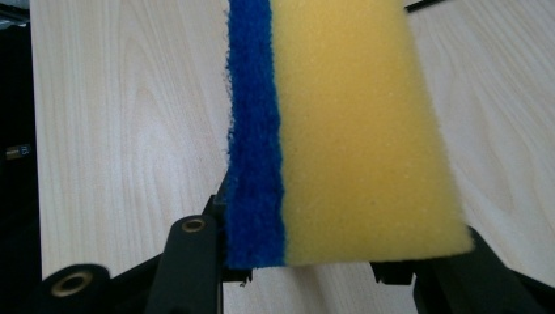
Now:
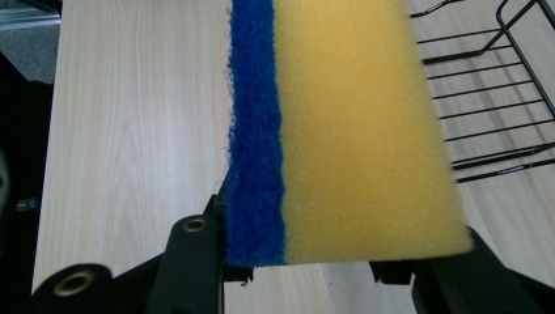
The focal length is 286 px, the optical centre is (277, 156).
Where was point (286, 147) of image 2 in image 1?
moved
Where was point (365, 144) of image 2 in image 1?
moved
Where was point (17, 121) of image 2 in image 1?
out of view
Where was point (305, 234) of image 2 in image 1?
moved
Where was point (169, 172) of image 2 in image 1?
[186, 31]
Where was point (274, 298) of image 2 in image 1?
hidden
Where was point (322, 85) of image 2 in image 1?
moved
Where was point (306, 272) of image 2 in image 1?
hidden
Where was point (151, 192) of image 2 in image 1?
[168, 55]
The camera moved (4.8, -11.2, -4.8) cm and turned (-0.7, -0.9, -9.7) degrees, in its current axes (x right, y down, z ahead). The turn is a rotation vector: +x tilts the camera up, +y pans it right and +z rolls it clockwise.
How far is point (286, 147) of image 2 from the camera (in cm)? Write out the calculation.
In image 1: it moved, so can't triangulate
Estimated depth ≈ 6.3 cm
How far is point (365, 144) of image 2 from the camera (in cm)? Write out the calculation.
In image 1: it moved, so can't triangulate
Estimated depth ≈ 6.3 cm
